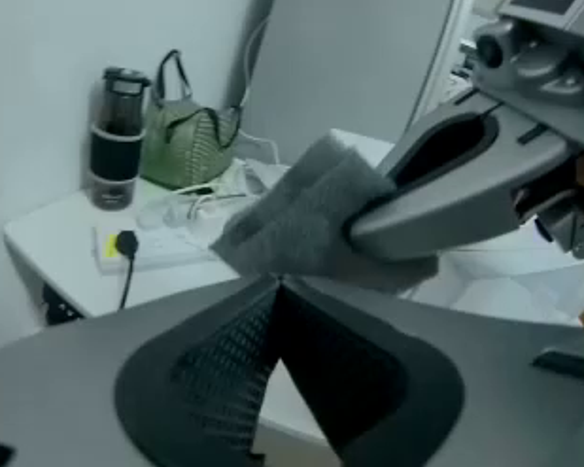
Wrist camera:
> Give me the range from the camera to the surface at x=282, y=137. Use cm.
around 94.6cm
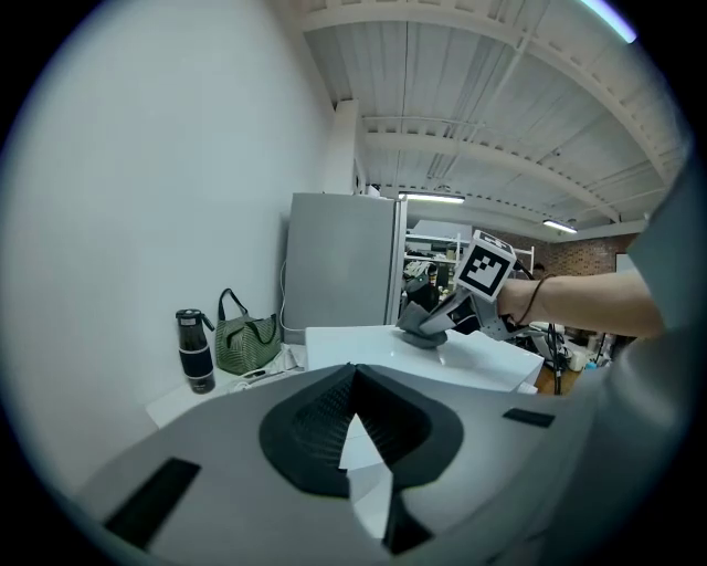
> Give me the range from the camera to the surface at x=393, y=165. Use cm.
around 285.6cm
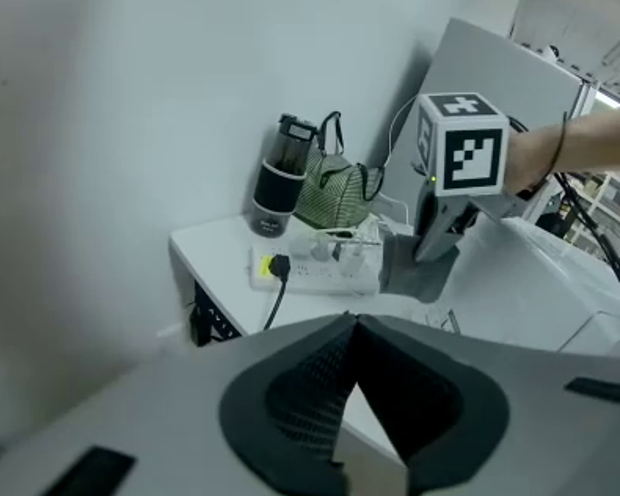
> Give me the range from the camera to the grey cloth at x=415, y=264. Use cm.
around 28.0cm
